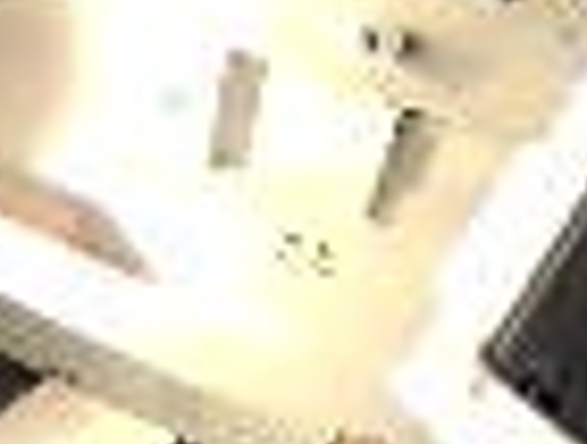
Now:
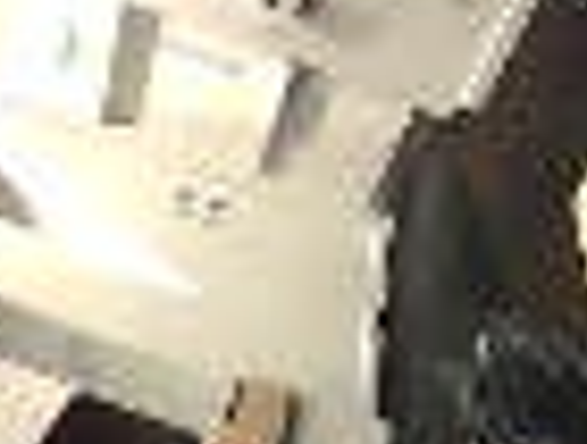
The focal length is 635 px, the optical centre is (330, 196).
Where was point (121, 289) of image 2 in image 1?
[223, 337]
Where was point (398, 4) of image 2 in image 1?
[501, 42]
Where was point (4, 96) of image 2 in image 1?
[114, 141]
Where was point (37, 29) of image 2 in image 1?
[145, 75]
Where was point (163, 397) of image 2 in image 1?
out of view
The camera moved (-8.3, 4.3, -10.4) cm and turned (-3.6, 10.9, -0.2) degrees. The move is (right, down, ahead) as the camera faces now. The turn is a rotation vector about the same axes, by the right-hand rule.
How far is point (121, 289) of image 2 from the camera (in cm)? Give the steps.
In image 1: (223, 337)
Lens distortion: too large to triangulate
Depth by eye ≈ 318.8 cm
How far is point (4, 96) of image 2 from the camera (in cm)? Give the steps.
In image 1: (114, 141)
Lens distortion: too large to triangulate
Depth by eye ≈ 366.6 cm
